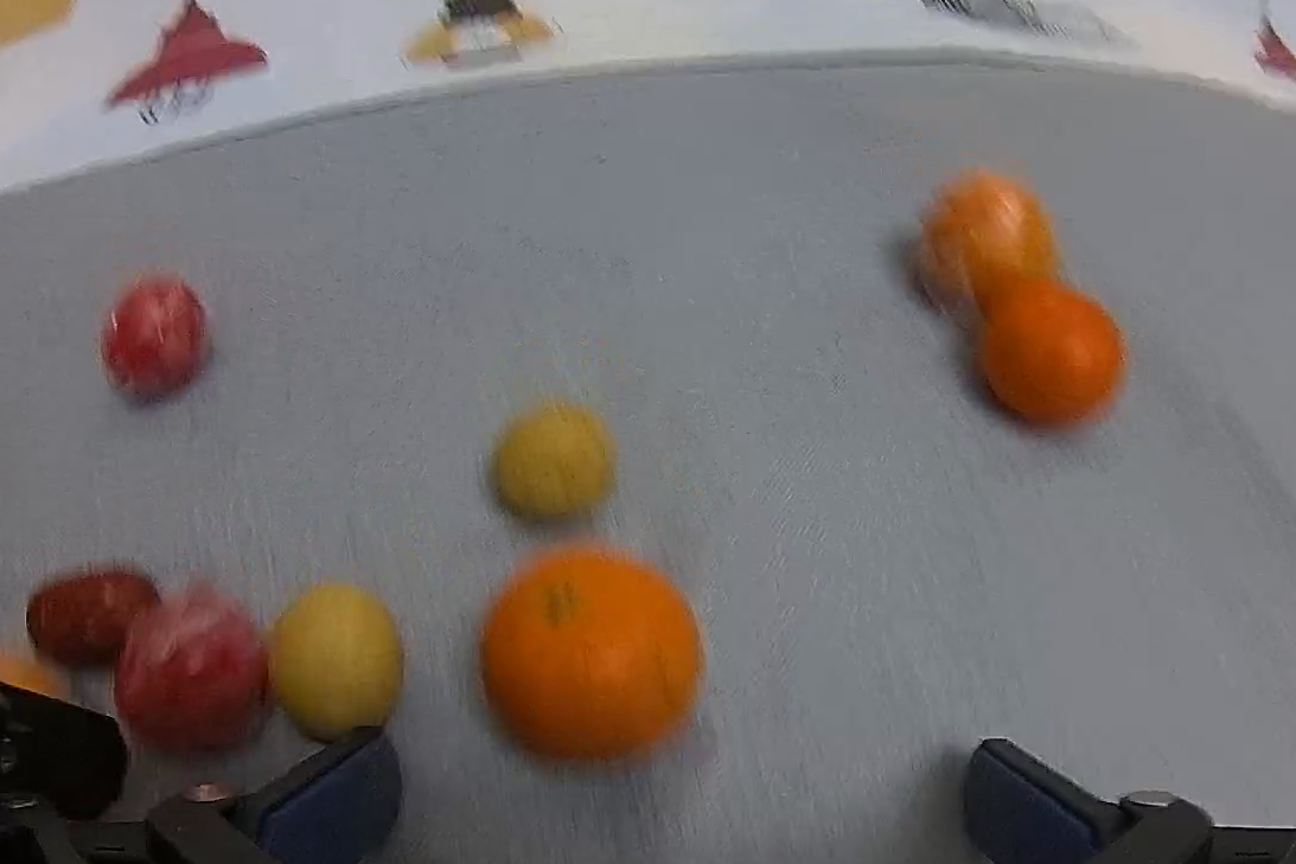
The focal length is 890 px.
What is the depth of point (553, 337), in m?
0.214
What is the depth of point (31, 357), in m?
0.209
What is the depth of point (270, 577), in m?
0.168
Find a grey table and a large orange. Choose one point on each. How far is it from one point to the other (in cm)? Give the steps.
Grey table: at (1229, 570), depth ≈ 17.6 cm
Large orange: at (591, 653), depth ≈ 13.8 cm
Gap in the image plane ≈ 14.0 cm
Depth gap = 17.6 - 13.8 = 3.8 cm
Total distance = √(gap in the image plane² + depth gap²) = √(14.0² + 3.8²) = 14.5 cm
